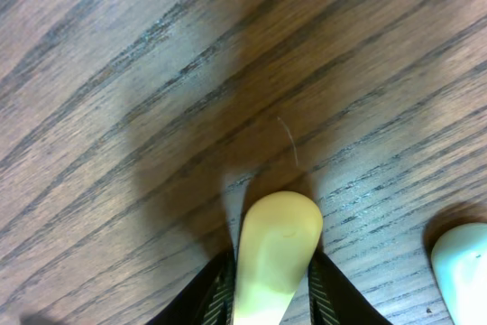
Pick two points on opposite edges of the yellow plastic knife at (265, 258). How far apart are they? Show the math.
True size ≈ 2.1 cm
Endpoints: (238, 253), (307, 267)
Apparent size = sqrt((307 - 238)^2 + (267 - 253)^2) = 70 px
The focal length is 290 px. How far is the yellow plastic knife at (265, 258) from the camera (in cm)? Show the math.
Depth = focal length * true size / apparent size = 290 * 2.1 / 70 = 8.7 cm
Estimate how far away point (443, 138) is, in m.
0.076
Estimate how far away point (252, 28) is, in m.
0.064
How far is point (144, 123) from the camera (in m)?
0.073
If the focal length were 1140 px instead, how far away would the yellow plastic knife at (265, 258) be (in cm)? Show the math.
Depth = focal length * true size / apparent size = 1140 * 2.1 / 70 = 34.2 cm
